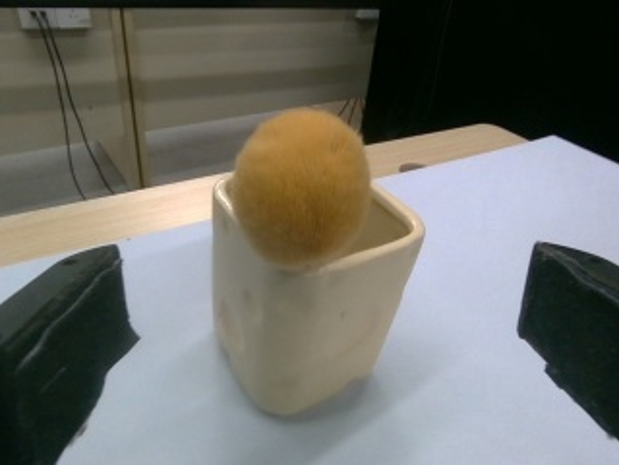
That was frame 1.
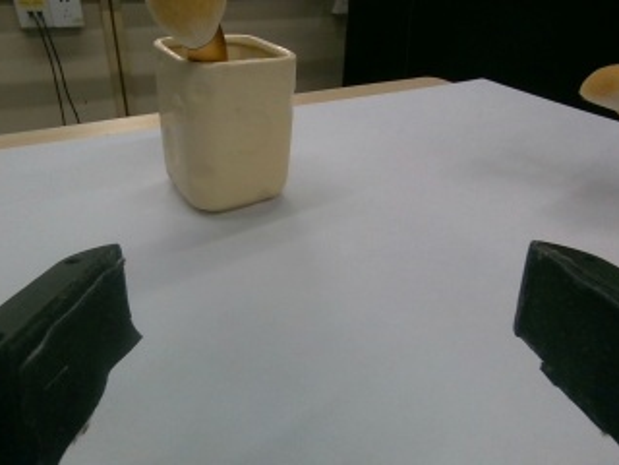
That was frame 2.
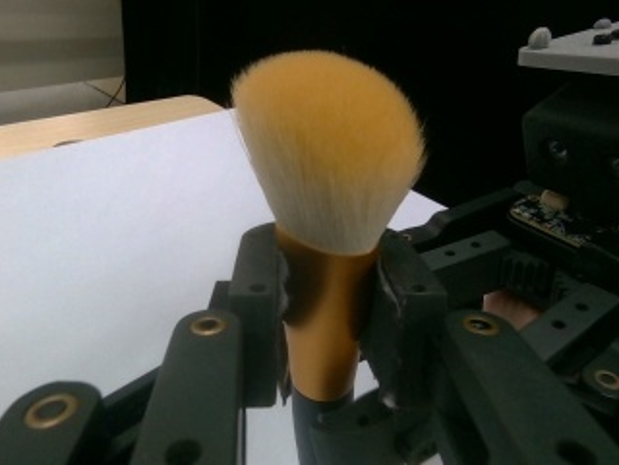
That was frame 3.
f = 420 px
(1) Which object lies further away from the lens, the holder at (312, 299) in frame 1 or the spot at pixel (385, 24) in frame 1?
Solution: The spot at pixel (385, 24) in frame 1
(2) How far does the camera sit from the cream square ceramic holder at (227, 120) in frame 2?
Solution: 0.269 m
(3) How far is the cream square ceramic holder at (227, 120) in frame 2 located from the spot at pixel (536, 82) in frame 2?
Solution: 1.165 m
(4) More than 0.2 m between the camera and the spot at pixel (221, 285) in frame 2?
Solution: Yes
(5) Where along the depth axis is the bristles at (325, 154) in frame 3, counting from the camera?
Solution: 0.072 m
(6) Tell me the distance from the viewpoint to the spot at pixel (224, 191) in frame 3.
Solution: 0.407 m
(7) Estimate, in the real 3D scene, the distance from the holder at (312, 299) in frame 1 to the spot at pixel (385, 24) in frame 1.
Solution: 1.314 m
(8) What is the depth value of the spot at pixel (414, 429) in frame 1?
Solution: 0.234 m
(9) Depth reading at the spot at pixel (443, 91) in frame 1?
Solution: 1.453 m
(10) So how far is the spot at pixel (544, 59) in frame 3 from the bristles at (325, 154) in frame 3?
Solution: 0.090 m
